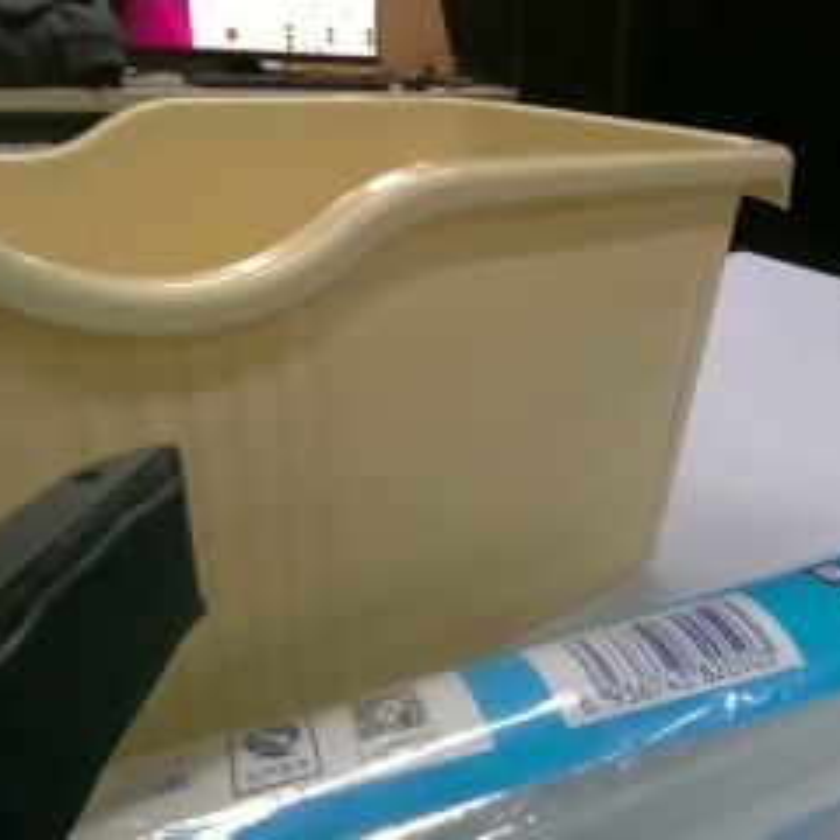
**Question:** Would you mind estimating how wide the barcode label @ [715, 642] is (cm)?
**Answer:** It's about 1.9 cm across.

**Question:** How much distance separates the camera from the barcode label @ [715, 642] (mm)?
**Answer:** The barcode label @ [715, 642] sits about 172 mm away.

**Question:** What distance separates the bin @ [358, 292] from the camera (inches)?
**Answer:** About 6.1 in from the camera.

